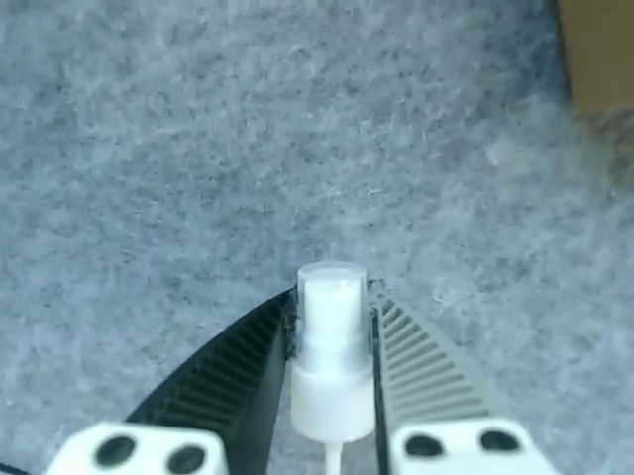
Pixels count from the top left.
Q: What's the z-distance of the grey carpet at [198, 148] from the camera, in mm?
A: 127
Q: Depth reading at the spot at pixel [131, 42], in mm?
A: 121
Q: Please estimate how far the spot at pixel [470, 256] lies from the grey carpet at [198, 148]. In mm, please.
A: 84
